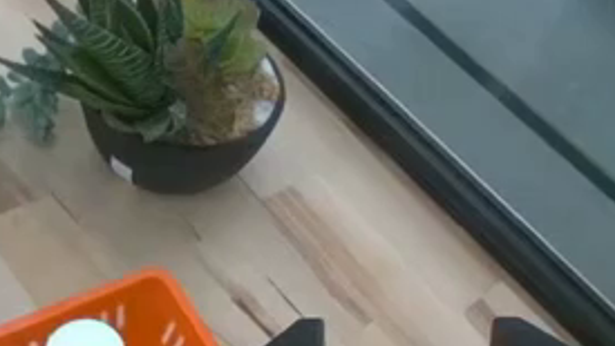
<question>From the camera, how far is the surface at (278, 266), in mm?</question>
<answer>It's roughly 375 millimetres from the lens.</answer>
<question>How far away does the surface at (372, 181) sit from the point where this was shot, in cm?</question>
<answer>Depth: 43.7 centimetres.</answer>
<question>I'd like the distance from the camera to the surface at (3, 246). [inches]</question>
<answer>Estimated at 13.4 inches.</answer>
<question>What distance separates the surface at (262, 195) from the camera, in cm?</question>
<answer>It's roughly 40.5 centimetres from the lens.</answer>
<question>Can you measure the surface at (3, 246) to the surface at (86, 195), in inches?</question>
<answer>It's about 1.9 inches.</answer>
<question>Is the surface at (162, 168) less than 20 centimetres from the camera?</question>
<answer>No</answer>
